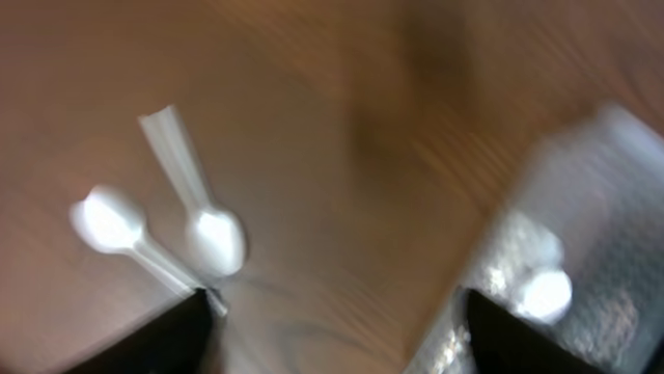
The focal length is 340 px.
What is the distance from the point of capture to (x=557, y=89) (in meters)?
0.368

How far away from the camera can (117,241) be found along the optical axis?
313mm

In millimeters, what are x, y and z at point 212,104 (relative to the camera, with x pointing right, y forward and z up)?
(-119, 326, 81)

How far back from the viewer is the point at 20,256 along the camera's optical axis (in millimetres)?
304

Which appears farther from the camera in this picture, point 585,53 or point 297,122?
point 585,53

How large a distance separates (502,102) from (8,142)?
485 millimetres

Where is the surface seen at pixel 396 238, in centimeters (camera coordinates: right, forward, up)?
(6.3, 34.5, -5.2)

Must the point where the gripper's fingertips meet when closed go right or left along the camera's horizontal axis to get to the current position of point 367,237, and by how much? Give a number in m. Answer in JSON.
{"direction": "right", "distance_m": 0.034}

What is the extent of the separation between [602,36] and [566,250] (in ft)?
0.799

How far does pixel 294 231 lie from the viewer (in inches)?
13.11

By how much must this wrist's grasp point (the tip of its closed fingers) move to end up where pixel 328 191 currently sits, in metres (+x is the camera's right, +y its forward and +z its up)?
(-0.005, 0.242, 0.030)

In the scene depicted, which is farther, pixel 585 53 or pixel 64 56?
pixel 585 53

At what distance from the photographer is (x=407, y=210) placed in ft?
1.137

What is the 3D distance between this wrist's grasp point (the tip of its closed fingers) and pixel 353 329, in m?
0.267

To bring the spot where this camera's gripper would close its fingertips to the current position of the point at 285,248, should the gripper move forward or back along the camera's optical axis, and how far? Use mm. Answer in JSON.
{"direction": "forward", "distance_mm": 236}

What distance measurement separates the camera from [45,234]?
0.307m

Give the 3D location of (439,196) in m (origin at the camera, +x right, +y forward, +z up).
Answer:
(0.109, 0.351, -0.010)

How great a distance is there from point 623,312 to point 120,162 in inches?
21.59

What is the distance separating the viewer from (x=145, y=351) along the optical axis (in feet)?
0.214

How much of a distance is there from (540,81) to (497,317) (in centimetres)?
37.5

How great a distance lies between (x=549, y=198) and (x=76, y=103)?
486 millimetres

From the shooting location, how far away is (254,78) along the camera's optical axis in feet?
1.088

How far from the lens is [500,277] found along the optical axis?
35.5cm

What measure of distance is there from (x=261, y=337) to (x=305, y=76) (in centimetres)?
26.1
